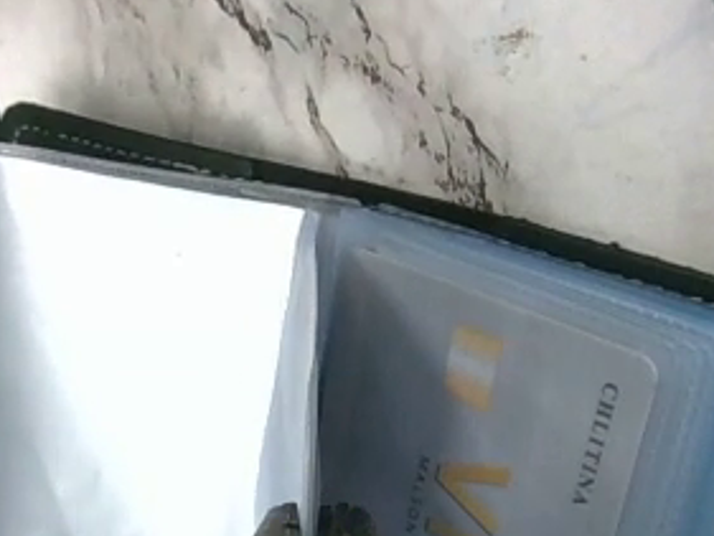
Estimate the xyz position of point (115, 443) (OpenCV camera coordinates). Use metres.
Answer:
(-0.044, 0.032, 0.182)

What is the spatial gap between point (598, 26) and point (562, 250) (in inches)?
1.23

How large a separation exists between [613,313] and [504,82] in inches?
1.52

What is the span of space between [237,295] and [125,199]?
0.079 feet

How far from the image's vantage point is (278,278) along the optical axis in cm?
16.8

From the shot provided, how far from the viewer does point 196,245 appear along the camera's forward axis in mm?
168

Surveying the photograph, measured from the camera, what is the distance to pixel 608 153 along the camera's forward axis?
142 mm

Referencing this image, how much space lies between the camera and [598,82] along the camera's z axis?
5.60 inches

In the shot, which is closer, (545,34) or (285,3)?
(545,34)

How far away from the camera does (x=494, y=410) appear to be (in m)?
0.145

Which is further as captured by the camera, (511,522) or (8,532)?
(8,532)

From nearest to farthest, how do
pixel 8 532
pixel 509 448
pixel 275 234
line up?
pixel 509 448 → pixel 275 234 → pixel 8 532

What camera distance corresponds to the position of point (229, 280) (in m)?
0.169

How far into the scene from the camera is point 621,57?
5.51 inches

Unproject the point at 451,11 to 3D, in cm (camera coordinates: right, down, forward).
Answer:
(1.4, -3.8, 15.4)

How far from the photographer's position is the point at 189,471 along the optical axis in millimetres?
182

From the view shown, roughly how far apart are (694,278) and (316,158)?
0.217ft

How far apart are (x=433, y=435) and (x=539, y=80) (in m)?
0.055

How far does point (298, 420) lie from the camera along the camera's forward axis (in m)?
0.162

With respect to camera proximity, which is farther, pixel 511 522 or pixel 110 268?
pixel 110 268

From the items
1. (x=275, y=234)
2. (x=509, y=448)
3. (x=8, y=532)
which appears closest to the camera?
(x=509, y=448)

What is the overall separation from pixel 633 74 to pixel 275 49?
62mm

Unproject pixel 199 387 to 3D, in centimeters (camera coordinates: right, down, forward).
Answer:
(-2.8, 2.1, 17.6)
